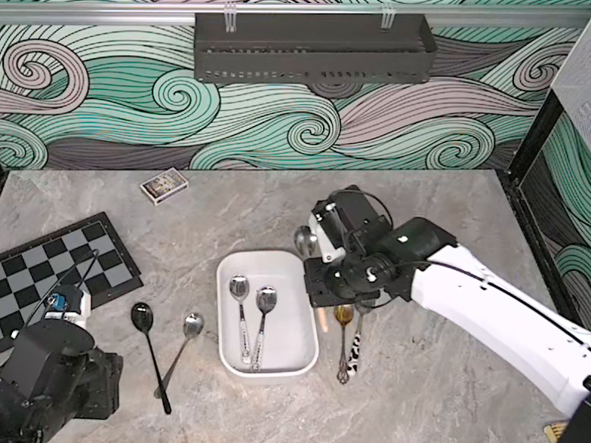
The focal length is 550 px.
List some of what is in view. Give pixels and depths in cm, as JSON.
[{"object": "steel spoon plain handle", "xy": [193, 324], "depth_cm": 97.3}, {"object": "small card box", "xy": [161, 186], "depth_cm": 119.1}]
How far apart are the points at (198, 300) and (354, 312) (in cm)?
28.8
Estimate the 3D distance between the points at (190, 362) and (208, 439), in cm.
13.5
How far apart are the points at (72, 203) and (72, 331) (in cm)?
70.3
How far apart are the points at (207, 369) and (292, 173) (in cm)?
51.1
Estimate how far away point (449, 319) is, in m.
0.553
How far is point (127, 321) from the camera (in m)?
0.997
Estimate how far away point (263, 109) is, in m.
1.156
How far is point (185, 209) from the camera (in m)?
1.179
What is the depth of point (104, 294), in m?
1.004
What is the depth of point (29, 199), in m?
1.191
